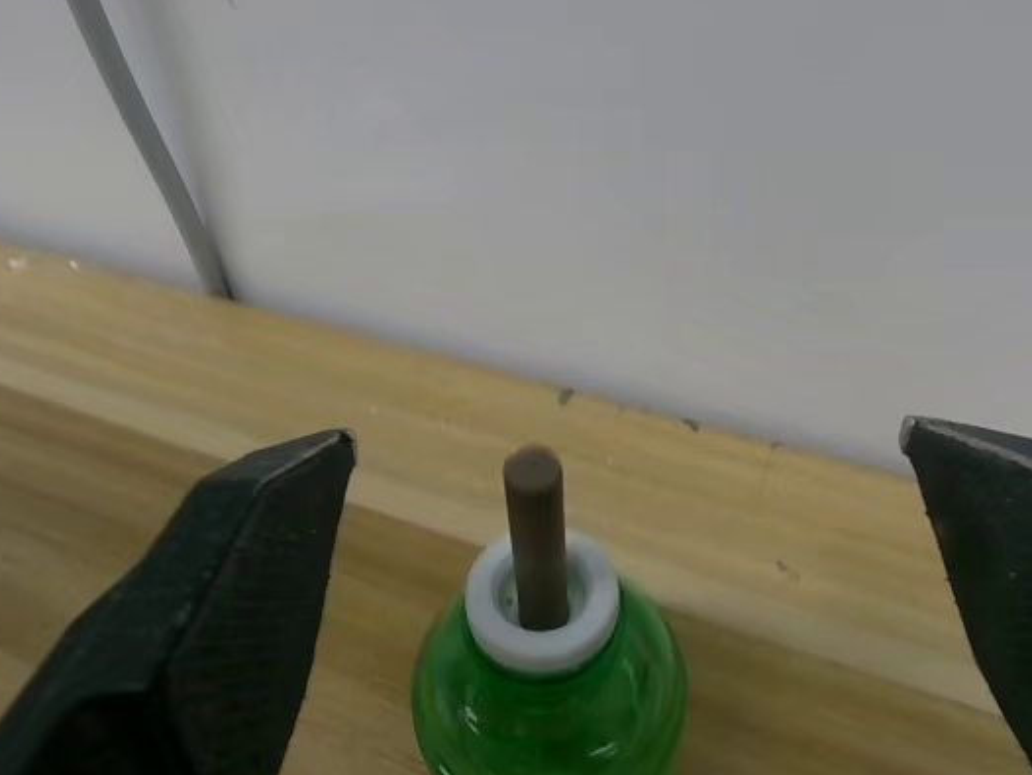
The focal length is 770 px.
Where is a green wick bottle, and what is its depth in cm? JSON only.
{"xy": [550, 685], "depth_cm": 10.3}
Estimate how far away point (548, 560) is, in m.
0.10
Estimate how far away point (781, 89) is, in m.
0.15
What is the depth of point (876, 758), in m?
0.14
